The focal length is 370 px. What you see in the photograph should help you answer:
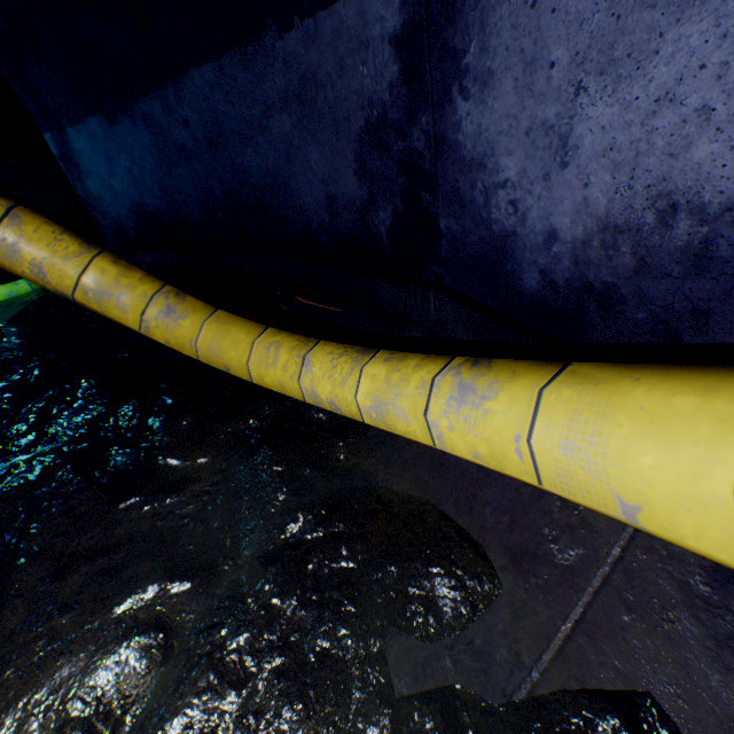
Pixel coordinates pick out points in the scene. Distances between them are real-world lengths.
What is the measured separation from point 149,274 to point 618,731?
10.2 feet

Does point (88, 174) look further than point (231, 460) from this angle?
Yes

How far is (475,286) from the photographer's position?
2.10 m

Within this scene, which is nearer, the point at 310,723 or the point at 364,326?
the point at 310,723

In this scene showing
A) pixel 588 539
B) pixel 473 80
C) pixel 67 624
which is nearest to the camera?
pixel 588 539

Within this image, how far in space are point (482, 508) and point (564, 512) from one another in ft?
1.02

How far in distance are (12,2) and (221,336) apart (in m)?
4.80

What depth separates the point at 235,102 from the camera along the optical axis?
3152 millimetres

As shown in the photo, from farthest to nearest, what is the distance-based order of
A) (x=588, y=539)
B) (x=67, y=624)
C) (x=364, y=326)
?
1. (x=364, y=326)
2. (x=67, y=624)
3. (x=588, y=539)

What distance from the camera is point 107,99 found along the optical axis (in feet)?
13.6

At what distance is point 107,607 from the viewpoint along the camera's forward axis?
1422mm

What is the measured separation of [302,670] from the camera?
117cm

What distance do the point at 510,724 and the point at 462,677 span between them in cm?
17

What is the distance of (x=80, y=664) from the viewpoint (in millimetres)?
1218

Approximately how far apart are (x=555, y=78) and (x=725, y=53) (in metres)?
0.51

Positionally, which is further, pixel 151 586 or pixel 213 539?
pixel 213 539

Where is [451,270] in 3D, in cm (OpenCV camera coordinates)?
(52, -60, 227)

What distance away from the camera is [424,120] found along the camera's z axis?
197 cm

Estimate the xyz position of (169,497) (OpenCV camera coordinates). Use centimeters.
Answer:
(-104, 68, 193)

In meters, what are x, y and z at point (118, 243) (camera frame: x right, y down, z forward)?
(-3.78, -1.88, 5.59)

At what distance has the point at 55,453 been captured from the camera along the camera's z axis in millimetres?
2006

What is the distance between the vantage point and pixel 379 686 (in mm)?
1178

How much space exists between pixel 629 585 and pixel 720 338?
2.66 ft
